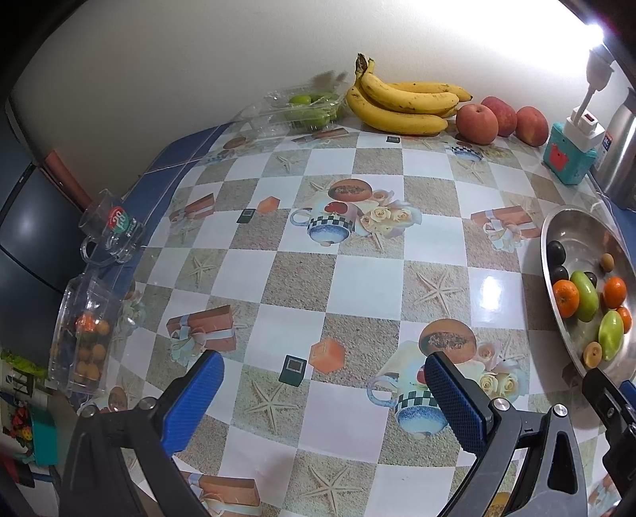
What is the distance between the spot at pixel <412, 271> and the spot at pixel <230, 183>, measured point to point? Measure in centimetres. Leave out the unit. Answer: 29.1
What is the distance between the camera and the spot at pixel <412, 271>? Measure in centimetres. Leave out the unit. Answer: 21.9
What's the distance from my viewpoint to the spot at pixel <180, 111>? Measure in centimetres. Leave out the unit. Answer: 46.0
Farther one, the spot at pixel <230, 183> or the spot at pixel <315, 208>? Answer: spot at pixel <230, 183>
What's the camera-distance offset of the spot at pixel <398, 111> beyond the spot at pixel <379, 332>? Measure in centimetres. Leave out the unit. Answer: 10.5
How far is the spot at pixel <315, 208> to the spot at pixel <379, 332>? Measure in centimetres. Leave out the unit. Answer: 16.1
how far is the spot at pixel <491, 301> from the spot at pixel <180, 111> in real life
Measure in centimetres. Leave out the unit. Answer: 77.0
